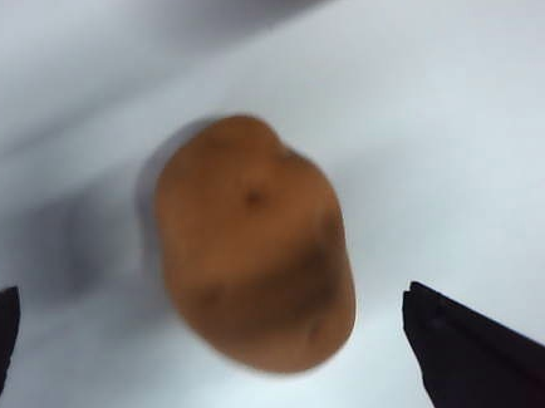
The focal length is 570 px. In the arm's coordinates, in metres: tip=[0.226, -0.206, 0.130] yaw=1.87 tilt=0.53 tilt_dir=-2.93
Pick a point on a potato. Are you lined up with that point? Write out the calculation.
Potato: at (254, 242)
Where the gripper would land: (202, 297)
Gap right in the image ~ 0.015 m
Gap up in the image ~ 0.018 m
Image right, in the arm's axes = (cos(yaw), sin(yaw)) = (cos(1.87), sin(1.87)) = (-0.295, 0.956)
Image up, in the arm's axes = (-sin(yaw), cos(yaw)) = (-0.956, -0.295)
Move = gap right * image right + gap up * image up = 0.015 * (-0.295, 0.956) + 0.018 * (-0.956, -0.295) = (-0.022, 0.009) m
Target = tip + move = (0.226, -0.206) + (-0.022, 0.009) = (0.204, -0.197) m
Distance to move = sqrt((-0.022)**2 + 0.009**2) = 0.024 m
Lined up (within 0.02 m)? 0.024 >= 0.02, so no
